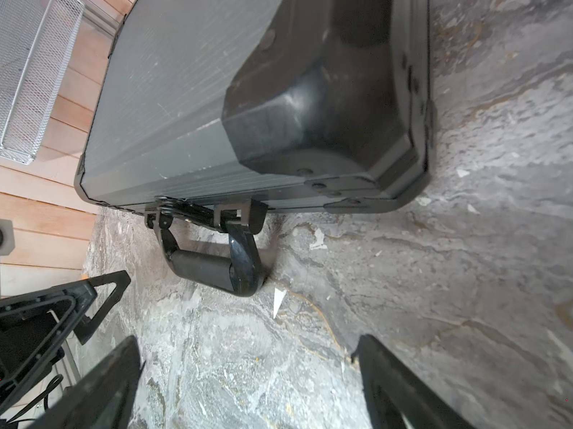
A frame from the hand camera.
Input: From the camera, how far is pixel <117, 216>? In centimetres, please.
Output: 43.8 cm
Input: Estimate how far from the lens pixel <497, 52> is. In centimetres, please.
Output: 13.3 cm
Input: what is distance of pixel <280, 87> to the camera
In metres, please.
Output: 0.068 m
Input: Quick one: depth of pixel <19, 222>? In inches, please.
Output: 17.3 in
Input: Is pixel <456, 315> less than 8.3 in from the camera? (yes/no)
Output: yes
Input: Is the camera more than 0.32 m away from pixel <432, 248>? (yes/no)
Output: no
